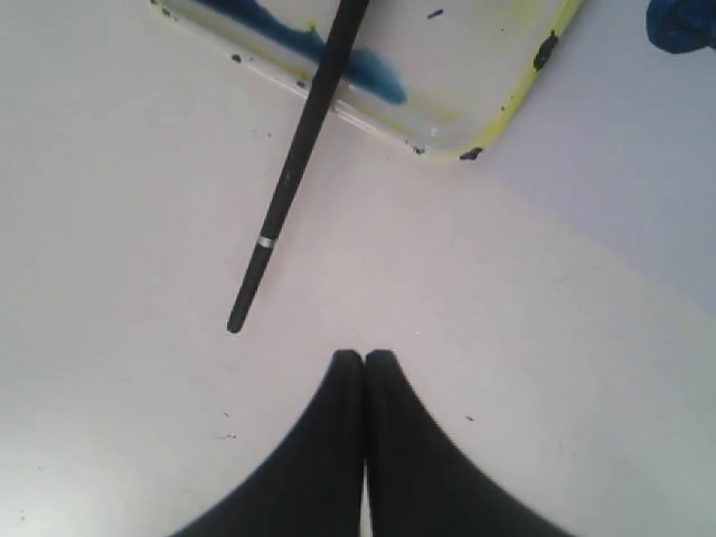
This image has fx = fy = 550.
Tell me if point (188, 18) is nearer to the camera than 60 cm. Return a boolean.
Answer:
true
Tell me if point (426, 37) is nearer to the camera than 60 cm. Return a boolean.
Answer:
true
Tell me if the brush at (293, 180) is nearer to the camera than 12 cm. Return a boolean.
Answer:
false
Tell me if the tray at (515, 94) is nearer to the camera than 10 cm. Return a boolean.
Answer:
false
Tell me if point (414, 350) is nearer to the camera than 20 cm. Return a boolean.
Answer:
false
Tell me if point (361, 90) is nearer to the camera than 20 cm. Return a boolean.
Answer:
false
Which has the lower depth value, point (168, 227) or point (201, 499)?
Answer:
point (168, 227)
